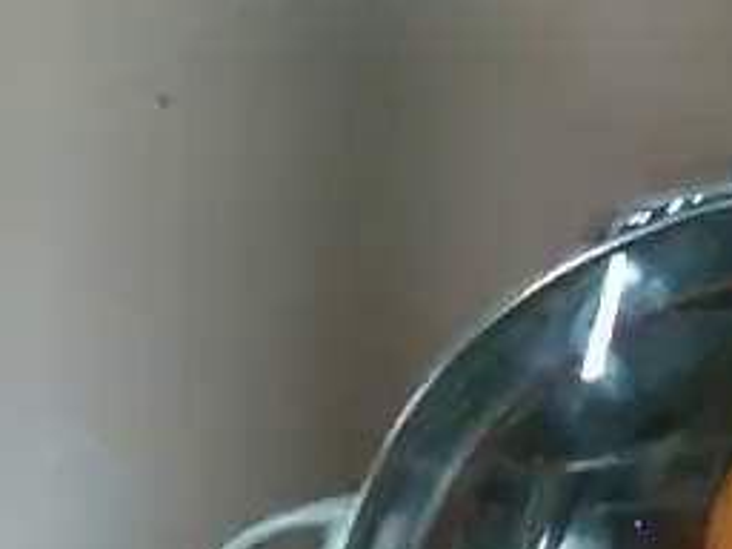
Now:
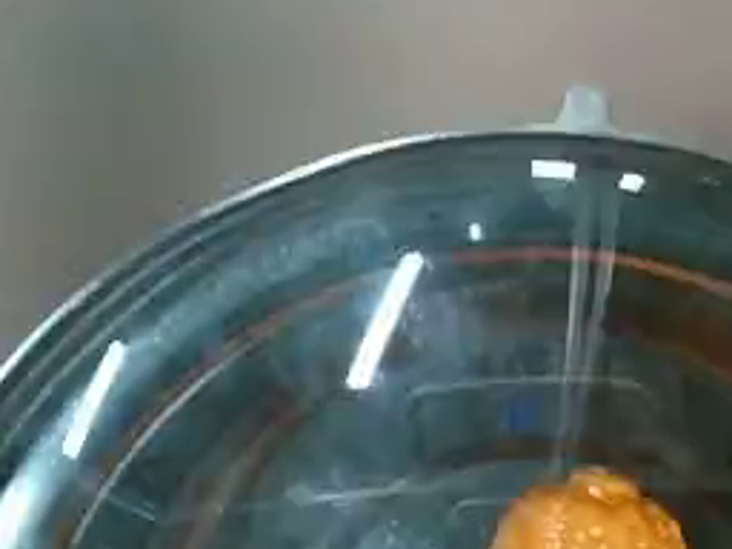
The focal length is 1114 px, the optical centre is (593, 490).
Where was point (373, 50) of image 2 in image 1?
[585, 62]
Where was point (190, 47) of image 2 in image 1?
[428, 58]
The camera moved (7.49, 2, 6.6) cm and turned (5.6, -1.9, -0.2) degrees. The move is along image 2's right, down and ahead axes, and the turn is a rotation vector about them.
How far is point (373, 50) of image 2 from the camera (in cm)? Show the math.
Match in image 1: (585, 62)
Lens distortion: small
Without the rotation = (585, 62) rotated by (-5.6, 1.9, 0.2) degrees = (623, 183)
Disparity in x = 623 - 373 = 250 px
Pixels from centre = 623 - 593 = 30 px
Depth = (focal length · move right - pixels from centre · move ahead) / disparity = (1114 · 7.49 - 30 · 6.6) / 250 = (8343.86 - 198) / 250 = 8145.86 / 250 = 32.6 cm
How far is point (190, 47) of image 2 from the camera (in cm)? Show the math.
Match in image 1: (428, 58)
Lens distortion: small
Without the rotation = (428, 58) rotated by (-5.6, 1.9, 0.2) degrees = (472, 180)
Disparity in x = 472 - 190 = 282 px
Pixels from centre = 472 - 593 = -121 px
Depth = (focal length · move right - pixels from centre · move ahead) / disparity = (1114 · 7.49 - (-121) · 6.6) / 282 = (8343.86 - (-798.6)) / 282 = 9142.46 / 282 = 32.4 cm
